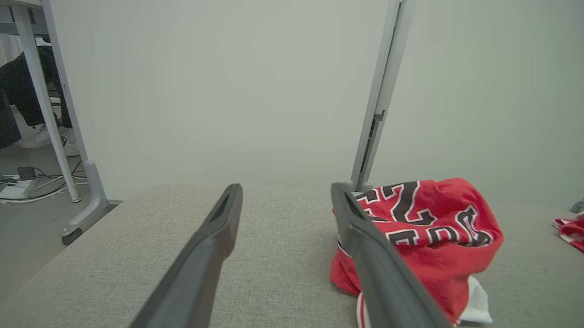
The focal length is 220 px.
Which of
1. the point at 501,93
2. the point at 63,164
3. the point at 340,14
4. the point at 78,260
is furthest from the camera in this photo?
the point at 63,164

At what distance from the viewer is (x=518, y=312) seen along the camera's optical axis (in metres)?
0.24

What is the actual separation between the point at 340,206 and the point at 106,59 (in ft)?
2.94

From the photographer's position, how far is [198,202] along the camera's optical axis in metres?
0.40

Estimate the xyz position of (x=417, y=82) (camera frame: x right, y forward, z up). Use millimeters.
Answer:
(390, 686, 286)

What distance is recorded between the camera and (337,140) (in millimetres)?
775

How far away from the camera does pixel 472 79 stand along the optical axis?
2.231ft

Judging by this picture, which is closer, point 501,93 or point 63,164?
point 501,93

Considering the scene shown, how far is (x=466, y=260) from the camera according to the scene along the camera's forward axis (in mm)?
176

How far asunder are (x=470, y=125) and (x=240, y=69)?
0.78 m

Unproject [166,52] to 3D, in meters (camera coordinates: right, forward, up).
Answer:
(-0.376, 0.655, 0.367)

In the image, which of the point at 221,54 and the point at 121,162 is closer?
the point at 221,54

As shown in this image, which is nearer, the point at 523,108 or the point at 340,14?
the point at 340,14

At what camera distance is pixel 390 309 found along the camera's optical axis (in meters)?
0.06

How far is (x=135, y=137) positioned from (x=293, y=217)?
0.71 m

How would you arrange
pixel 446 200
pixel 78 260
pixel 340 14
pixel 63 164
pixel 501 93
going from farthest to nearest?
pixel 63 164
pixel 501 93
pixel 340 14
pixel 78 260
pixel 446 200

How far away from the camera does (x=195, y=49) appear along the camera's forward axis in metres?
0.65

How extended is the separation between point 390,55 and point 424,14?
0.13 m

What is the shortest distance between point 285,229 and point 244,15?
0.61m

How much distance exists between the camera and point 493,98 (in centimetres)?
70.3

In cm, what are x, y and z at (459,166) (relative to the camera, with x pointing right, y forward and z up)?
(61.7, 81.0, 3.1)

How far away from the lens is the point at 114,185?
856 millimetres

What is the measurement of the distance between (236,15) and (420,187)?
66.7 centimetres
